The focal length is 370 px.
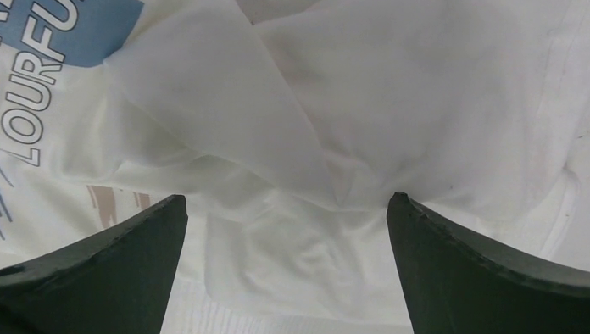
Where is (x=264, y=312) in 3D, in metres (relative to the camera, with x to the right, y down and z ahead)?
(-0.019, 0.090, 0.229)

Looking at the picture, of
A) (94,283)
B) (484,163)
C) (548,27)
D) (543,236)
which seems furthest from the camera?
(543,236)

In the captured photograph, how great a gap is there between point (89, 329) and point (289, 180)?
0.090m

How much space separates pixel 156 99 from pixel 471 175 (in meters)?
0.142

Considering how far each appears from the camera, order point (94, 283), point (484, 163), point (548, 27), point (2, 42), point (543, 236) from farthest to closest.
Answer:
point (543, 236) → point (484, 163) → point (548, 27) → point (2, 42) → point (94, 283)

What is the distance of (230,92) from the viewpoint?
136 mm

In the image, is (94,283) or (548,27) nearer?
(94,283)

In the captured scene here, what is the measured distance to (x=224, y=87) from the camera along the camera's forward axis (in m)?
0.135

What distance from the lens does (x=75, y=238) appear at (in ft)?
0.662

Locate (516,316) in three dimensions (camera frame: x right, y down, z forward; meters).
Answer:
(0.040, 0.027, 0.066)

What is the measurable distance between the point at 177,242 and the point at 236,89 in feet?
0.202

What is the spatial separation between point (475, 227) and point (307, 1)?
137 millimetres

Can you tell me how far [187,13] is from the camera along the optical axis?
125 millimetres

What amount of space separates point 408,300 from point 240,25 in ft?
0.368

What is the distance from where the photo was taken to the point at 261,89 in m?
0.137

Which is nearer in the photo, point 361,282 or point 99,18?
point 99,18

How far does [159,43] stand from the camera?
12.7 cm

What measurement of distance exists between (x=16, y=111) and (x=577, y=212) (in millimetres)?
255

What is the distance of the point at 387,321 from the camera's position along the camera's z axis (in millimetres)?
230

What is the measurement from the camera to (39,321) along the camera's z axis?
0.203ft

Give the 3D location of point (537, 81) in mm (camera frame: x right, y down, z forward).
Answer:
(103, -36, 154)

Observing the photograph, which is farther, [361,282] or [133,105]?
[361,282]

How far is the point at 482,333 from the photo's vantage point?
0.078 meters
